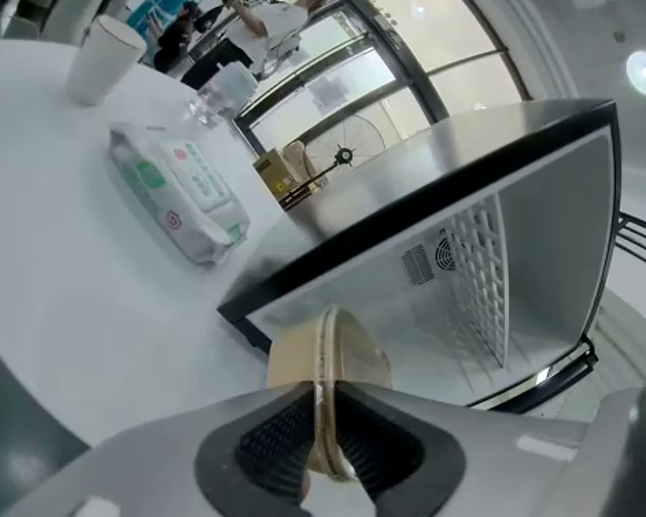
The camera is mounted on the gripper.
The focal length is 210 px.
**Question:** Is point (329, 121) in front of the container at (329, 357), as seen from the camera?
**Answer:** No.

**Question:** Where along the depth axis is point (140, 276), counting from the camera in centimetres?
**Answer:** 14.6

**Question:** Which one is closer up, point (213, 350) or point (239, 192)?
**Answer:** point (213, 350)

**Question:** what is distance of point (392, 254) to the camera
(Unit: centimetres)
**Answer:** 37.7

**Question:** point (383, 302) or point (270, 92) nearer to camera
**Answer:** point (383, 302)

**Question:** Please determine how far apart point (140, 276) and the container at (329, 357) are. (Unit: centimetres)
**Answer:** 17.3

